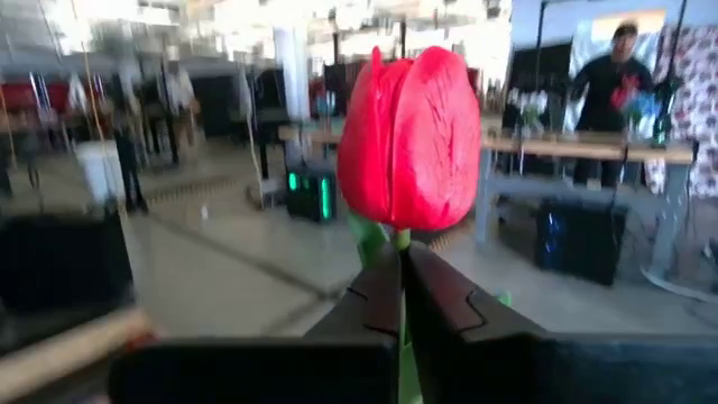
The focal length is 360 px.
Question: At what distance from the camera does point x=282, y=99 appear? Use centimetres.
Answer: The depth is 394 centimeters.

Question: Of point x=258, y=89 and point x=477, y=242, which has the smaller depth?
Answer: Point x=477, y=242 sits closer.

Question: Which is nearer to the camera, would you say: point x=270, y=168 or point x=307, y=209?
Answer: Point x=307, y=209 is in front.

Question: how far away is point x=598, y=208 from the camera in this shot
Use centimetres.
Answer: Point x=598, y=208 sits about 228 centimeters away.

Question: Let me know the depth of point x=546, y=253. Use centimetres.
Answer: The camera is 249 centimeters from point x=546, y=253.

